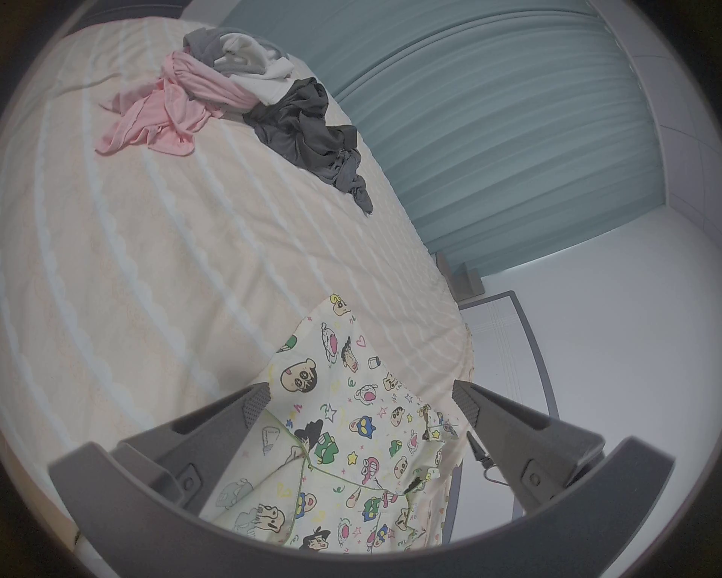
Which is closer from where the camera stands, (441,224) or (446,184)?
(446,184)

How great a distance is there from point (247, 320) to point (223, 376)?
71mm

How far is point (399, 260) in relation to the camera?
0.705 meters

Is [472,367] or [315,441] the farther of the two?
[472,367]

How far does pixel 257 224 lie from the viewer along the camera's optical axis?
0.261m

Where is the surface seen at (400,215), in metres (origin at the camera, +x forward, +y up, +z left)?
(0.955, 0.379, -0.209)

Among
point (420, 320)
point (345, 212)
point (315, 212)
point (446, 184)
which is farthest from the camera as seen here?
point (446, 184)

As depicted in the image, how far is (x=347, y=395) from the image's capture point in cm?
29.1

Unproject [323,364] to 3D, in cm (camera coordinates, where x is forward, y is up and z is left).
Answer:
(27.3, -11.1, 5.4)

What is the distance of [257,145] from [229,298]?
31.0cm

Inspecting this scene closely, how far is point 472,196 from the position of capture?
1.149 m

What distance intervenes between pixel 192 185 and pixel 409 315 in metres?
0.600

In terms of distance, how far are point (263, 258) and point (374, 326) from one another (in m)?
0.268

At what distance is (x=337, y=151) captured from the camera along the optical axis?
39.6 cm

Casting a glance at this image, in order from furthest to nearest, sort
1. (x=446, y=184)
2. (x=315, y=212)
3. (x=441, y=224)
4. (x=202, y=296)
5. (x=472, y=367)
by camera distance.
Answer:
(x=441, y=224) → (x=446, y=184) → (x=472, y=367) → (x=315, y=212) → (x=202, y=296)

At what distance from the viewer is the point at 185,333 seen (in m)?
0.151

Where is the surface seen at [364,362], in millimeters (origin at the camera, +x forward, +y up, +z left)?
(350, -138, -8)

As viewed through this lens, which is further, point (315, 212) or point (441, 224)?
point (441, 224)

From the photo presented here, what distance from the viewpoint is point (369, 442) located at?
284 millimetres

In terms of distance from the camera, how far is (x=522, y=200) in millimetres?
1034

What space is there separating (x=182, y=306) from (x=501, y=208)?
1.639 meters

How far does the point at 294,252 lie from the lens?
0.305 meters

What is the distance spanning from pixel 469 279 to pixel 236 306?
61.05 inches
